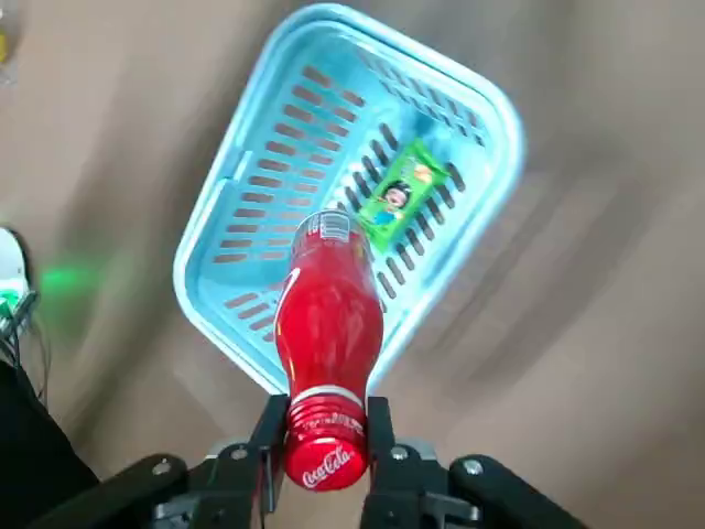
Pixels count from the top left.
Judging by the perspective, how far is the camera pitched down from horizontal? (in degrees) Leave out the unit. 65
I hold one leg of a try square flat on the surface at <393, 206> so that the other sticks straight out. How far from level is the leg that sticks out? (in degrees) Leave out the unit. 88
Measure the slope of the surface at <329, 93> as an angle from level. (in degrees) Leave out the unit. 85
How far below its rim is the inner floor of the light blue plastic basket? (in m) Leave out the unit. 0.18
